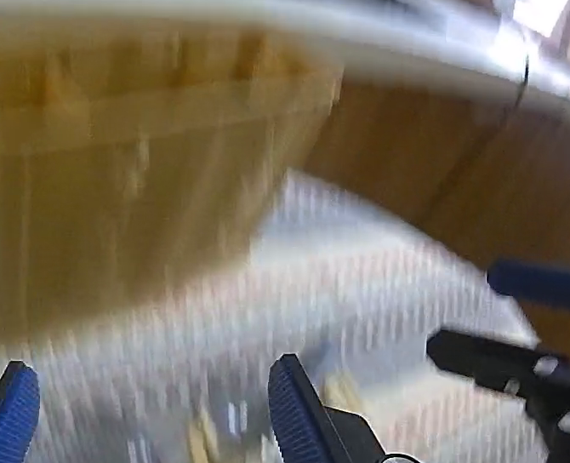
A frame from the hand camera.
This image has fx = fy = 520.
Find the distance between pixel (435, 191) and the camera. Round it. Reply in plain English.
It's roughly 91 centimeters from the lens.
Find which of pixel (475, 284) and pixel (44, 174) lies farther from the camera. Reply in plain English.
That would be pixel (475, 284).
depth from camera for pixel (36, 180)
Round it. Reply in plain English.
Somewhere near 17 centimeters.
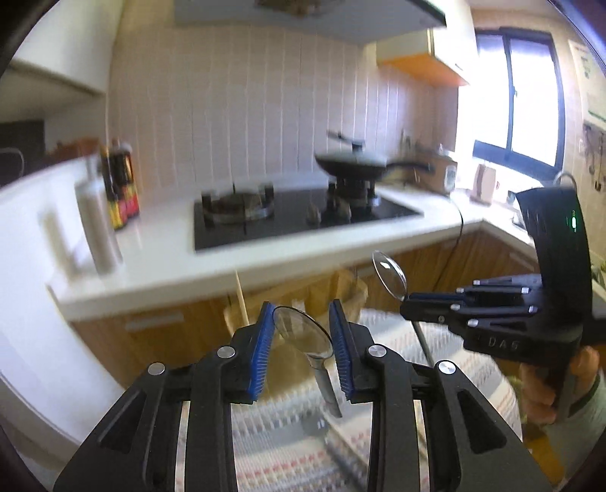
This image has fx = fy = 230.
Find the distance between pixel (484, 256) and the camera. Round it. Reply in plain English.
It's roughly 82 centimeters from the lens.
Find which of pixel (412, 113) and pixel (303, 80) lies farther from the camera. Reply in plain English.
That would be pixel (412, 113).
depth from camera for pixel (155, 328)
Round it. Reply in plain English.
Somewhere near 39 centimeters.
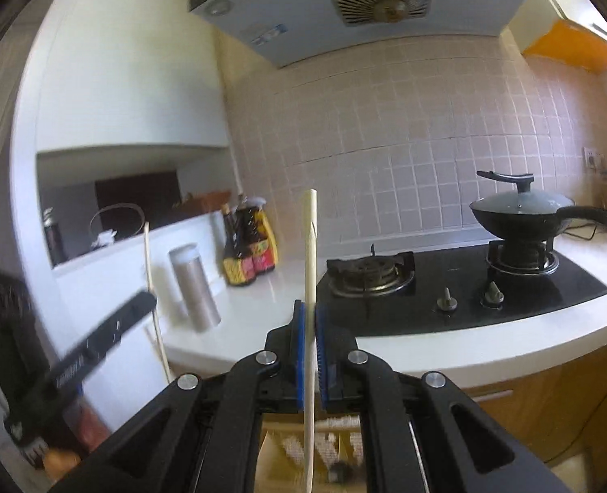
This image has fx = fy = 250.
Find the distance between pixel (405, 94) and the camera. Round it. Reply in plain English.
It's roughly 67 centimeters from the lens.
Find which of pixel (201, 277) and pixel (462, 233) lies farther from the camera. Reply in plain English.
That would be pixel (462, 233).
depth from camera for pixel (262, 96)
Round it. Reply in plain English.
Somewhere near 83 centimeters.
